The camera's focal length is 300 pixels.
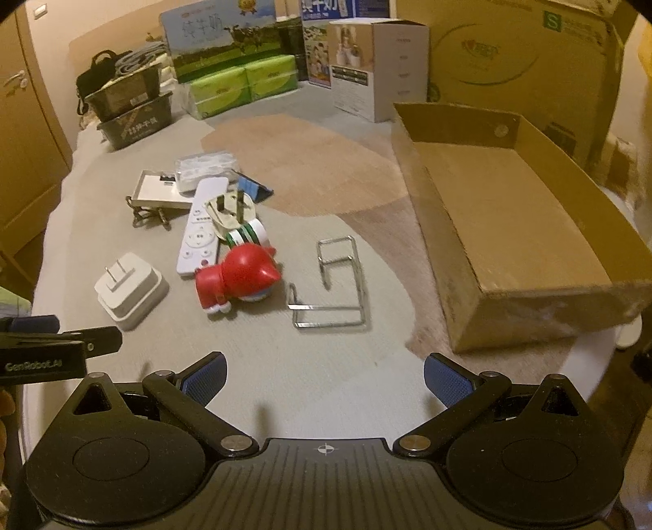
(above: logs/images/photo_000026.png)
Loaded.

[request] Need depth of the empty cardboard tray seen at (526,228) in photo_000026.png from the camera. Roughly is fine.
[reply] 272 mm
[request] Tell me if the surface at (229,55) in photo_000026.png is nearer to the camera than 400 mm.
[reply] no
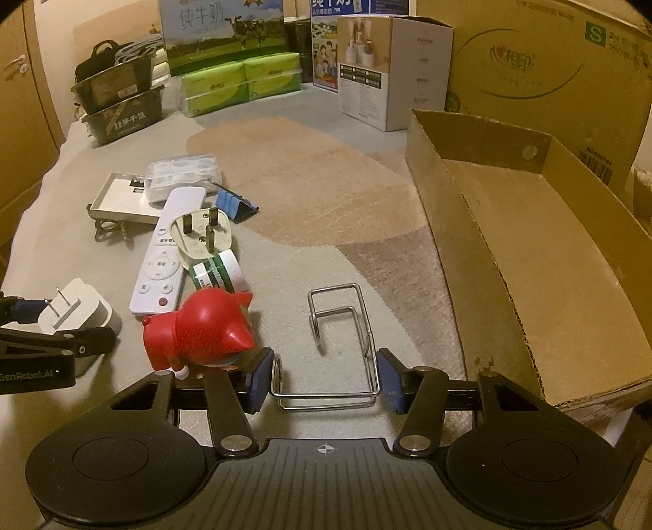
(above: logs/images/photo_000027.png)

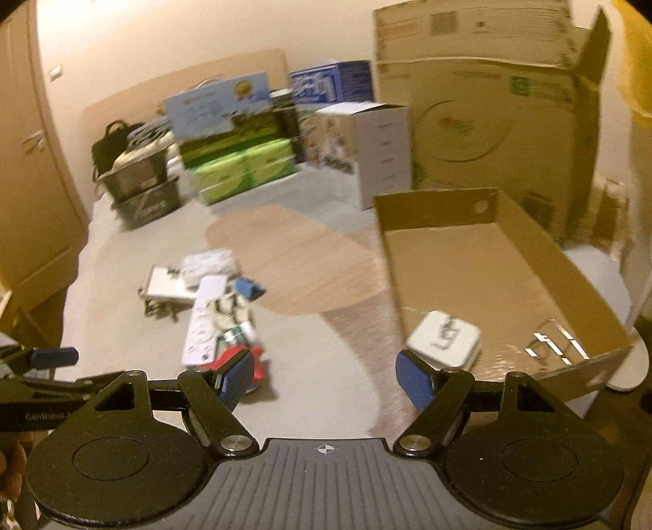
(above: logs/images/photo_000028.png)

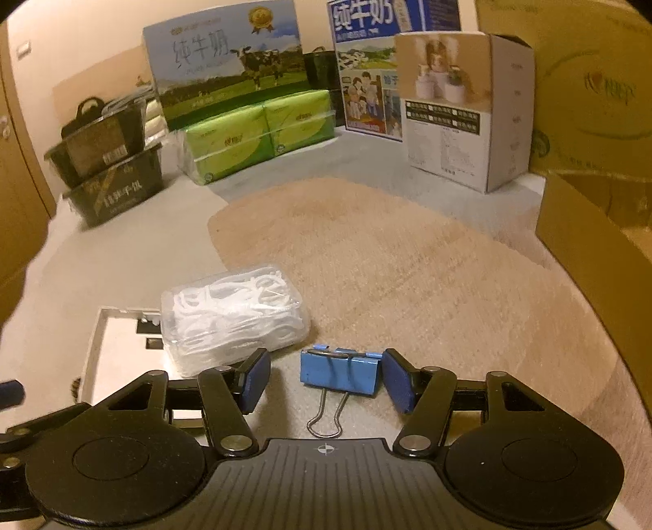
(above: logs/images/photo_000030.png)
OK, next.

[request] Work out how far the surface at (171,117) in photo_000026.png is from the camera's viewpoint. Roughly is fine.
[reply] 649 mm
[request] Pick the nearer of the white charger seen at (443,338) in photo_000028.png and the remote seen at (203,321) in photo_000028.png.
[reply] the white charger
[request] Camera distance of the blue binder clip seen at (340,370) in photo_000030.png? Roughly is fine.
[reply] 135 mm
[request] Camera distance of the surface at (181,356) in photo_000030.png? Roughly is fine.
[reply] 153 mm
